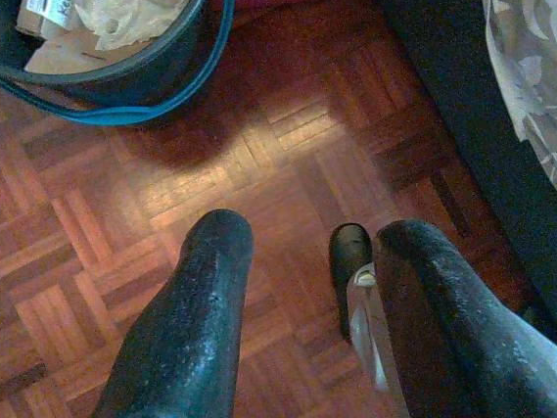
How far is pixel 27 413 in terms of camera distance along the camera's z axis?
1.993ft

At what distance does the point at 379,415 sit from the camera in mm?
628

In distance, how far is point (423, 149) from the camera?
646mm

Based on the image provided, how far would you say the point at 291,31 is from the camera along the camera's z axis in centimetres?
64.3

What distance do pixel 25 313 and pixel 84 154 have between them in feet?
0.859

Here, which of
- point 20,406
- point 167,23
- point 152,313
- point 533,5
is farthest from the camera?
point 20,406

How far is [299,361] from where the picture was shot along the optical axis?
0.627 metres

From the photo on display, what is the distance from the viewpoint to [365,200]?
0.647 metres

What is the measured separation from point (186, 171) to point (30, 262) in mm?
278

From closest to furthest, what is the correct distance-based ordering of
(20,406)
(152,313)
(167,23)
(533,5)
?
(152,313)
(533,5)
(167,23)
(20,406)

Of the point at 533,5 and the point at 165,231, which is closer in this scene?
the point at 533,5

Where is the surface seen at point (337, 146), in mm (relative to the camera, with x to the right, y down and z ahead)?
(94, -100, 640)

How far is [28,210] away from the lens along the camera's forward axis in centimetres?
62.1

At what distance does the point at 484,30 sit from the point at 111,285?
618 millimetres

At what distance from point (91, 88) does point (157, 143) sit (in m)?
0.251

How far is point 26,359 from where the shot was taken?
61.1 centimetres

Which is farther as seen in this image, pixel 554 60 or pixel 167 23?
pixel 167 23

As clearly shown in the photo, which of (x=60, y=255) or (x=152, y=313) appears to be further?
(x=60, y=255)

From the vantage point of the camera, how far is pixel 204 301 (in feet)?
0.212

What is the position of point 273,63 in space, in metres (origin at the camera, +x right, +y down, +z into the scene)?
(-0.008, -0.234, 0.642)

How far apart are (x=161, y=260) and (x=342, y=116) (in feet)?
1.208

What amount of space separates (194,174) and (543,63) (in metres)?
0.478

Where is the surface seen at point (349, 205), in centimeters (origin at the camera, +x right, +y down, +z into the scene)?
(11.6, -0.5, 64.6)
